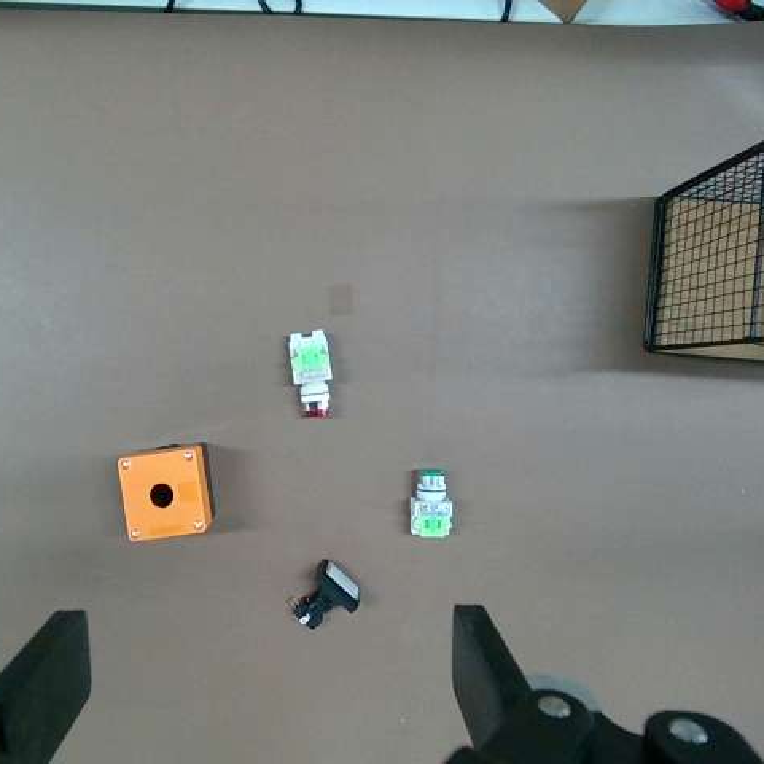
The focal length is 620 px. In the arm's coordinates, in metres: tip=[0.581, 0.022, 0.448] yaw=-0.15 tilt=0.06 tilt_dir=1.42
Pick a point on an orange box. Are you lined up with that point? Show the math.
Orange box: pixel (166, 492)
Spot straight below the gripper: (304, 436)
Offset right in the picture ≈ -0.125 m
Offset up in the picture ≈ -0.042 m
Picture right, in the arm's axes = (cos(yaw), sin(yaw)) = (cos(-0.15), sin(-0.15)) = (0.989, -0.149)
Picture up, in the arm's axes = (-sin(yaw), cos(yaw)) = (0.149, 0.989)
Move = offset right * picture right + offset up * picture up = -0.125 * (0.989, -0.149) + (-0.042) * (0.149, 0.989) = (-0.130, -0.023) m
Goal = tip + move = (0.581, 0.022) + (-0.130, -0.023) = (0.451, -0.001) m
Length of the move = sqrt((-0.130)^2 + (-0.023)^2) = 0.132 m
Lined up (within 0.02 m)? 0.132 >= 0.02, so no
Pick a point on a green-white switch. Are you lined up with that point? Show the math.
Green-white switch: pixel (430, 505)
Spot straight below the gripper: (304, 436)
Offset right in the picture ≈ 0.120 m
Offset up in the picture ≈ -0.066 m
Picture right, in the arm's axes = (cos(yaw), sin(yaw)) = (cos(-0.15), sin(-0.15)) = (0.989, -0.149)
Picture up, in the arm's axes = (-sin(yaw), cos(yaw)) = (0.149, 0.989)
Move = offset right * picture right + offset up * picture up = 0.120 * (0.989, -0.149) + (-0.066) * (0.149, 0.989) = (0.109, -0.083) m
Goal = tip + move = (0.581, 0.022) + (0.109, -0.083) = (0.690, -0.061) m
Length of the move = sqrt(0.109^2 + (-0.083)^2) = 0.137 m
Lined up (within 0.02 m)? 0.137 >= 0.02, so no
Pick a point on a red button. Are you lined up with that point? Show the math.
Red button: pixel (311, 366)
Spot straight below the gripper: (304, 436)
Offset right in the picture ≈ 0.009 m
Offset up in the picture ≈ 0.070 m
Picture right, in the arm's axes = (cos(yaw), sin(yaw)) = (cos(-0.15), sin(-0.15)) = (0.989, -0.149)
Picture up, in the arm's axes = (-sin(yaw), cos(yaw)) = (0.149, 0.989)
Move = offset right * picture right + offset up * picture up = 0.009 * (0.989, -0.149) + 0.070 * (0.149, 0.989) = (0.019, 0.068) m
Goal = tip + move = (0.581, 0.022) + (0.019, 0.068) = (0.600, 0.090) m
Length of the move = sqrt(0.019^2 + 0.068^2) = 0.071 m
Lined up (within 0.02 m)? 0.071 >= 0.02, so no
